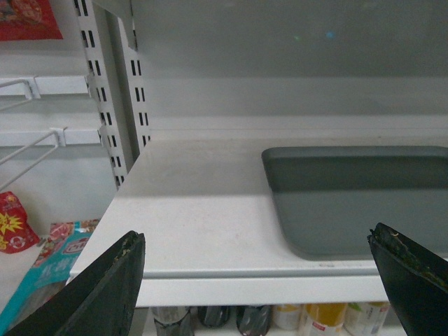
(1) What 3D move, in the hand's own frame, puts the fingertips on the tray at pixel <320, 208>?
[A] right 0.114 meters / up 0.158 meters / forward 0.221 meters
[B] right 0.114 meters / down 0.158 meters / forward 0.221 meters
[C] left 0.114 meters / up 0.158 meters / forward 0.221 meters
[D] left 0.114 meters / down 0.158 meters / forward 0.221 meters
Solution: [B] right 0.114 meters / down 0.158 meters / forward 0.221 meters
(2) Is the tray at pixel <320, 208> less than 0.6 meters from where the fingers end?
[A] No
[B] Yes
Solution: [B] Yes
